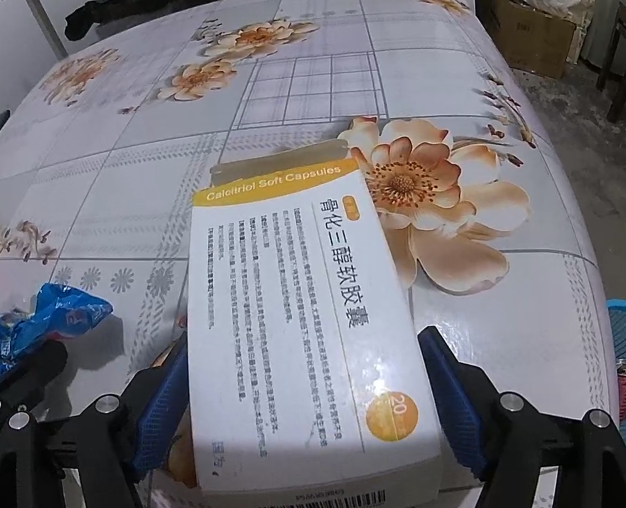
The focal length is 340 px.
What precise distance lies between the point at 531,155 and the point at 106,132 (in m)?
0.31

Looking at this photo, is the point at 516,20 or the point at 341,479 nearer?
the point at 341,479

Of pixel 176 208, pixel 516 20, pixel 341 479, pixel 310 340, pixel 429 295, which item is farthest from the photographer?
pixel 516 20

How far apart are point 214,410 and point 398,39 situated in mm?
301

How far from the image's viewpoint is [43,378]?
0.348ft

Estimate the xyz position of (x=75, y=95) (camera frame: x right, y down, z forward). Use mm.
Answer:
(-288, -192, 304)

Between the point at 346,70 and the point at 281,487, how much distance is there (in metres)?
0.25

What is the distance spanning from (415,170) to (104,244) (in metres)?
0.18

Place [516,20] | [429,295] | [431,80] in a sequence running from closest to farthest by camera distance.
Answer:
[429,295], [431,80], [516,20]

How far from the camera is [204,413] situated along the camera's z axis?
85 mm

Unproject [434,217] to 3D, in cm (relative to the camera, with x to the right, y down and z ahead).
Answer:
(5.6, -1.7, 15.0)

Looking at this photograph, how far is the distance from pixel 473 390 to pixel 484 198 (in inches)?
4.14

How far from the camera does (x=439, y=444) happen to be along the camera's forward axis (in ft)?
0.24

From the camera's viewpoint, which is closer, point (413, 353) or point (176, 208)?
point (413, 353)

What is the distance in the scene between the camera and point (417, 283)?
13.5 centimetres

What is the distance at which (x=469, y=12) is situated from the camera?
31.2 centimetres

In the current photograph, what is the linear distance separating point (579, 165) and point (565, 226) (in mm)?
918

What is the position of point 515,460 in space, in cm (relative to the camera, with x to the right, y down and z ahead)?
(4.3, 4.3, 5.2)

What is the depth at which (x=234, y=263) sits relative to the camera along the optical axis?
113mm

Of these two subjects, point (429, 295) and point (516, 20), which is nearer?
point (429, 295)

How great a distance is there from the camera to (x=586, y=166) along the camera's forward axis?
0.74 meters

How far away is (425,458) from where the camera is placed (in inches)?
2.86

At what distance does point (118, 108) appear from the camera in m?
0.25
